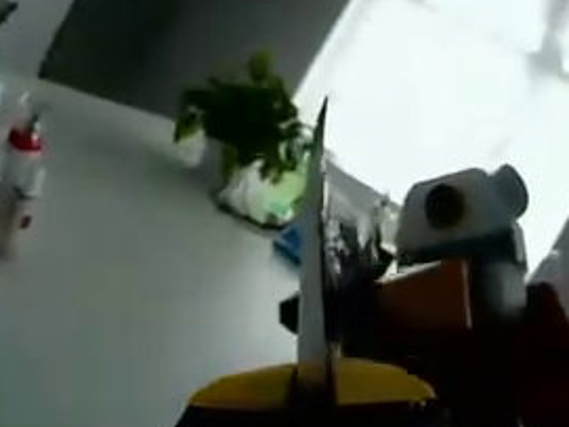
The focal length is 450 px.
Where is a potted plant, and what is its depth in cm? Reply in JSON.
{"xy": [248, 118], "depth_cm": 117.8}
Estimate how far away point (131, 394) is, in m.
0.338
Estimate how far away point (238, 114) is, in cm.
117.6
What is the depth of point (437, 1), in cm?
259.2
